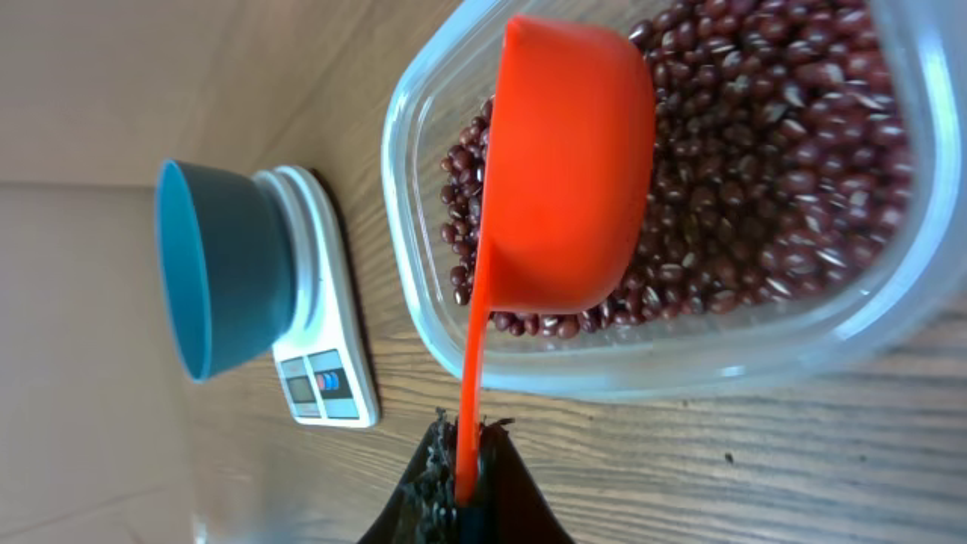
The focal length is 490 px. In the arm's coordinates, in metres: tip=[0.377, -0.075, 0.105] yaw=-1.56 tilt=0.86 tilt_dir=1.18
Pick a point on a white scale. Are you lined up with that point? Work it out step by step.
White scale: pixel (318, 352)
Where the gripper would land if lowered vertically: (722, 340)
Offset right in the picture: about -0.301 m
Offset up in the picture: about -0.069 m
Picture right, in the arm's axes = (cos(yaw), sin(yaw)) = (cos(-1.56), sin(-1.56)) = (0.011, -1.000)
Picture up, in the arm's axes = (-sin(yaw), cos(yaw)) = (1.000, 0.011)
Move = offset right * picture right + offset up * picture up = -0.301 * (0.011, -1.000) + (-0.069) * (1.000, 0.011) = (-0.072, 0.300) m
New position = tip + move = (0.377, -0.075) + (-0.072, 0.300) = (0.305, 0.225) m
Distance to move = sqrt((-0.072)^2 + 0.300^2) = 0.309 m
Lined up (within 0.02 m)? 0.309 >= 0.02, so no
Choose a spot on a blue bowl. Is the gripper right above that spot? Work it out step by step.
Blue bowl: pixel (222, 239)
Where the gripper would land if lowered vertically: (722, 340)
Offset right in the picture: about -0.278 m
Offset up in the picture: about 0.026 m
Picture right, in the arm's axes = (cos(yaw), sin(yaw)) = (cos(-1.56), sin(-1.56)) = (0.011, -1.000)
Picture up, in the arm's axes = (-sin(yaw), cos(yaw)) = (1.000, 0.011)
Move = offset right * picture right + offset up * picture up = -0.278 * (0.011, -1.000) + 0.026 * (1.000, 0.011) = (0.023, 0.278) m
New position = tip + move = (0.377, -0.075) + (0.023, 0.278) = (0.400, 0.203) m
Distance to move = sqrt(0.023^2 + 0.278^2) = 0.279 m
Lined up (within 0.02 m)? 0.279 >= 0.02, so no
